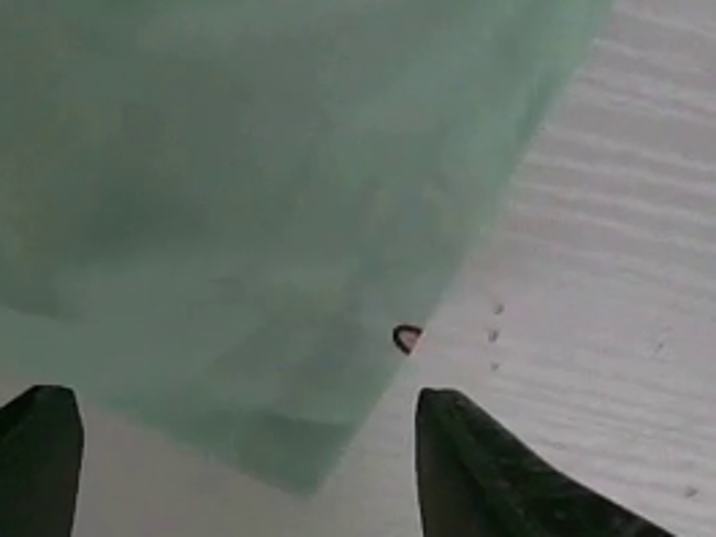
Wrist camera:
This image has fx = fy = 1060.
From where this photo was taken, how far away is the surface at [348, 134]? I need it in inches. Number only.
6.1
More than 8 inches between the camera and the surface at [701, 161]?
No.
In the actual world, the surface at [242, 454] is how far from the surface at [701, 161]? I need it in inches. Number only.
3.3
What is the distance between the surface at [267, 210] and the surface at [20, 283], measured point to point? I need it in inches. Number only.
1.6
